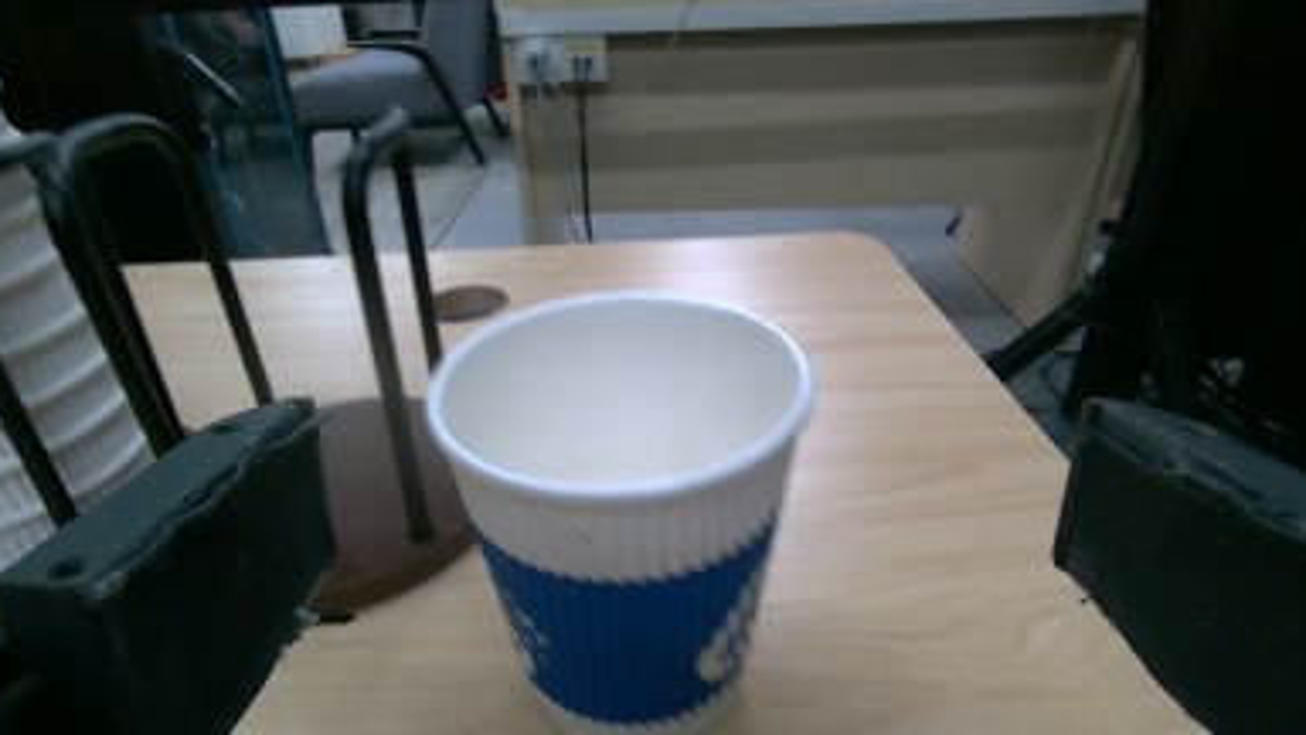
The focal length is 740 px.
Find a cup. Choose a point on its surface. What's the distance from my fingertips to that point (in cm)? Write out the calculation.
Where the fingertips would meet: pixel (689, 423), depth ≈ 11.2 cm
Cup: pixel (627, 518), depth ≈ 12.7 cm
Ahead = object depth − fingertip depth = 12.7 − 11.2 = 1.5 cm
Right of the fingertips ≈ -0.9 cm
Down from the fingertips ≈ 1.7 cm
Total distance = √(ahead² + right² + down²) = √(1.5² + (-0.9)² + 1.7²) = 2.4 cm
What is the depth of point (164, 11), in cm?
101.8
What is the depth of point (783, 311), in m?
0.385
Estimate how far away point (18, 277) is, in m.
0.202
